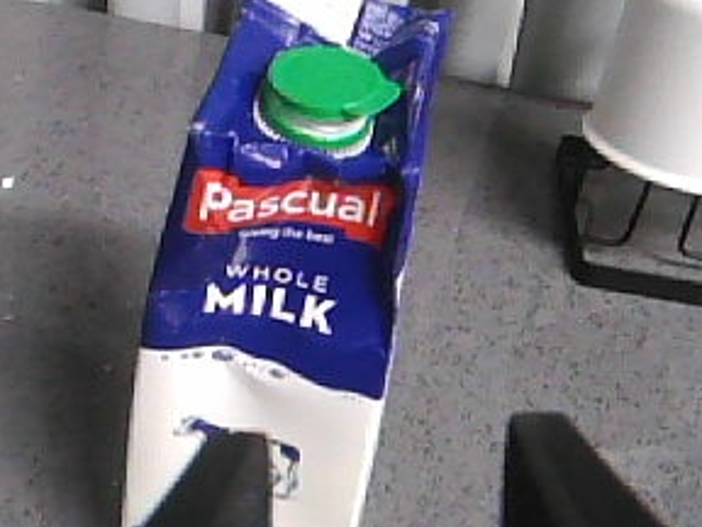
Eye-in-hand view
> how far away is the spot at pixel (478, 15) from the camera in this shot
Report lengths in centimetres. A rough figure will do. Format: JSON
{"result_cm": 75}
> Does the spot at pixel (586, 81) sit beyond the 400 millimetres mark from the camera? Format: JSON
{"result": true}
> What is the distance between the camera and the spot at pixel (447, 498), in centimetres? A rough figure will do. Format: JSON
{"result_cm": 47}
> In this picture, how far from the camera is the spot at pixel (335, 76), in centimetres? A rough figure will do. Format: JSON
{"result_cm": 31}
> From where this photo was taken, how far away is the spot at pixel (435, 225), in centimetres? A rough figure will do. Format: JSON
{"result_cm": 62}
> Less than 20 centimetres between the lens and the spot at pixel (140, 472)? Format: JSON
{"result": false}
